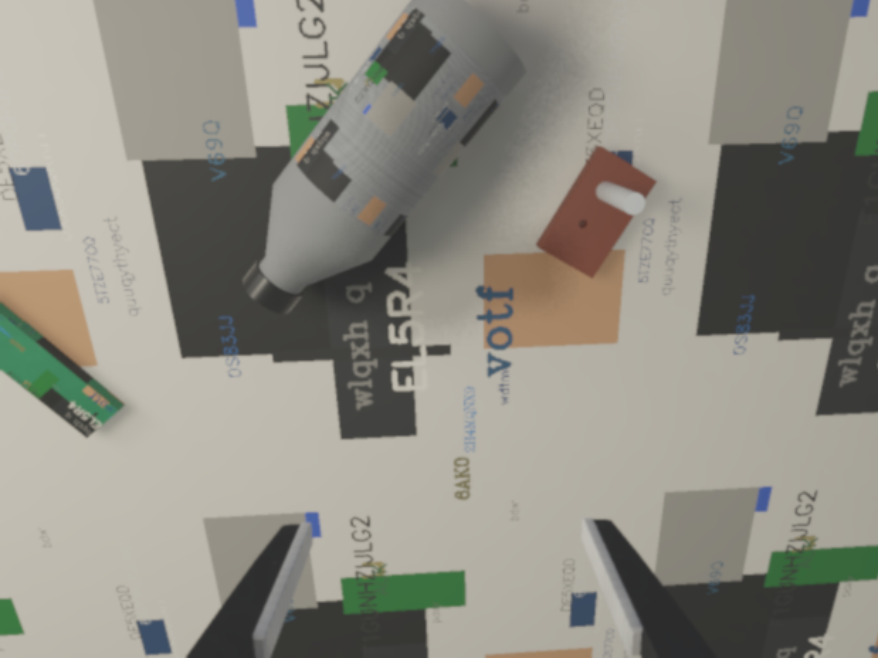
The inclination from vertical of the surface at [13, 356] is 90 degrees.
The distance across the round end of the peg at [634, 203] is 1 cm.
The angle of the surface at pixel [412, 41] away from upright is 54 degrees.
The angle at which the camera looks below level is 69 degrees.
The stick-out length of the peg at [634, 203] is 5 cm.
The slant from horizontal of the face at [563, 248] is 0 degrees.
